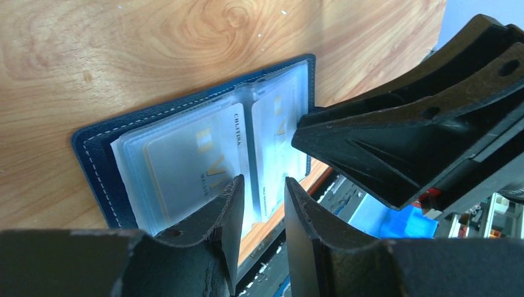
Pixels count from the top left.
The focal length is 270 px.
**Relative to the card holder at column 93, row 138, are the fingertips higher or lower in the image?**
Lower.

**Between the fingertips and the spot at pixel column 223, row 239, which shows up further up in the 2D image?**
The fingertips.

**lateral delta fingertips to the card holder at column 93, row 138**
Left 2.4 inches.

